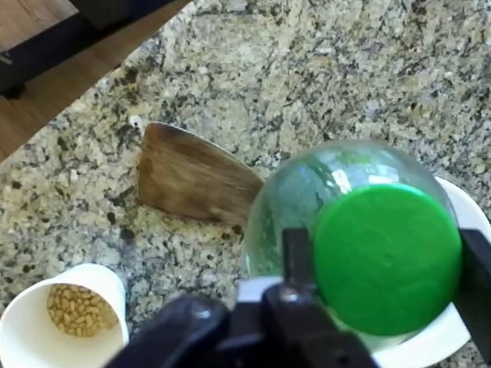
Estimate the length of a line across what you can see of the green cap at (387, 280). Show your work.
Physical size ~ 4.0 cm
Edges: (387, 184), (387, 335)
Apparent size = 335 - 184 = 151 px
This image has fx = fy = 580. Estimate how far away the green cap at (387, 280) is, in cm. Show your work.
Distance from the camera = focal length * physical size / apparent size = 580 * 4.0 / 151 = 15.4 cm
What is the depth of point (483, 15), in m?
0.540
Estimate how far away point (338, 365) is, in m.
0.094
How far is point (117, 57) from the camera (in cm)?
135.9
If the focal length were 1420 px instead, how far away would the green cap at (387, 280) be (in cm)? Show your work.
Distance from the camera = focal length * physical size / apparent size = 1420 * 4.0 / 151 = 37.6 cm
